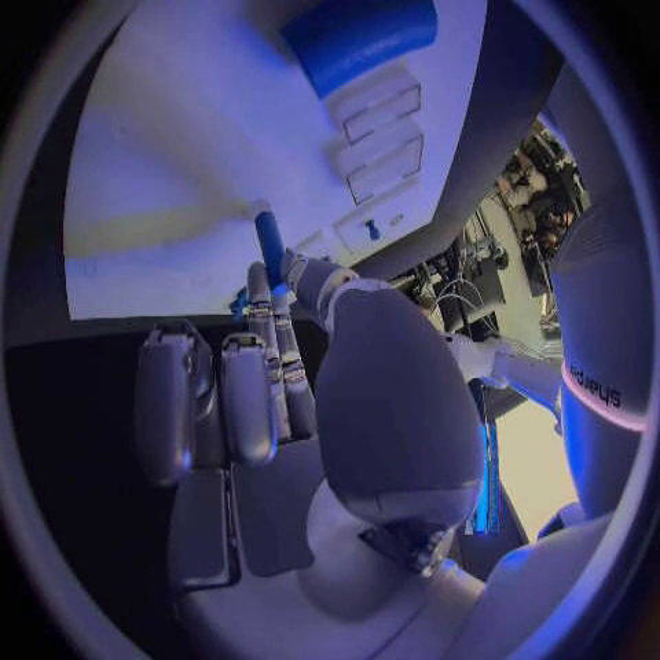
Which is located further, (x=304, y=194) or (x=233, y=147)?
(x=304, y=194)

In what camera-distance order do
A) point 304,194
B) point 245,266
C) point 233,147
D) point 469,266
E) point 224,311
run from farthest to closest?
1. point 469,266
2. point 224,311
3. point 245,266
4. point 304,194
5. point 233,147

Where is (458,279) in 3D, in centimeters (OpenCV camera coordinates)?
(56.4, -16.8, 65.3)

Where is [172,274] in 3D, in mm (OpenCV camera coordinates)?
(-151, -44, 144)

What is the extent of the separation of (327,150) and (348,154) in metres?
0.016

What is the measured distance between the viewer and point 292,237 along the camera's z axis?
0.632 feet

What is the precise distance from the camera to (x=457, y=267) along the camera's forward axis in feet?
2.089

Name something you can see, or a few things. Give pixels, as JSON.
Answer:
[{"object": "thin blue peg", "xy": [268, 246]}]

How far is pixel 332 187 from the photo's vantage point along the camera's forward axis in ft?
0.488

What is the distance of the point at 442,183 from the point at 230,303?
1.119 ft

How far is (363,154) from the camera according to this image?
10.9 cm

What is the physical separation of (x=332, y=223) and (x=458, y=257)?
0.688 meters

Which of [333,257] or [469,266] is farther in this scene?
[469,266]

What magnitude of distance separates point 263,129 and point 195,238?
0.091 metres

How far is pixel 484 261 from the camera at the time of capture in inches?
46.81

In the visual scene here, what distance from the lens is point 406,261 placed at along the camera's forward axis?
1.717ft

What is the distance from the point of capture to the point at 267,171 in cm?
10.8

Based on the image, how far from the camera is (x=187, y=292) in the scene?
0.600 ft
